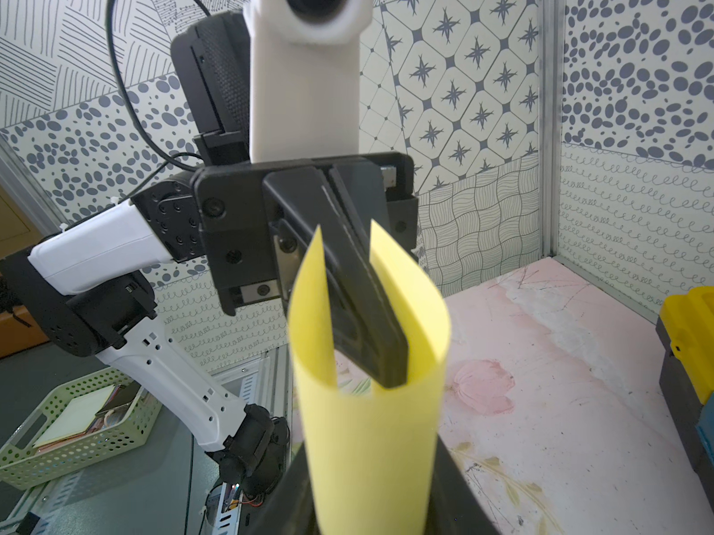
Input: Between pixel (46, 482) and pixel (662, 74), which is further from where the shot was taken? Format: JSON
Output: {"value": "pixel (46, 482)"}
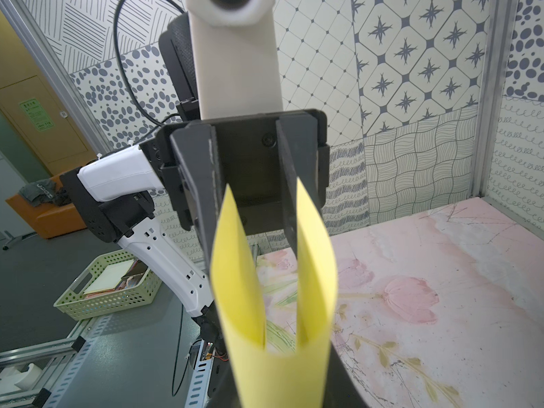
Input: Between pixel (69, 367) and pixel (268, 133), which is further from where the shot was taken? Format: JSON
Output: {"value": "pixel (69, 367)"}
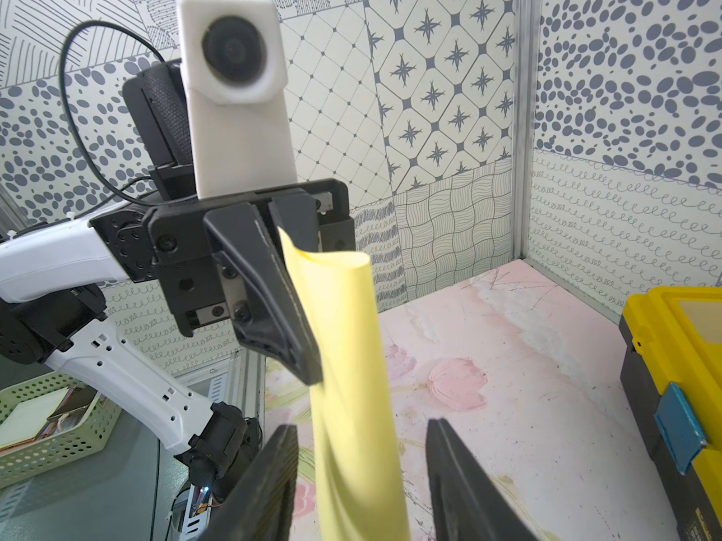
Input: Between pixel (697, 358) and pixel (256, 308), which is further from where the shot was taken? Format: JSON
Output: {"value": "pixel (697, 358)"}
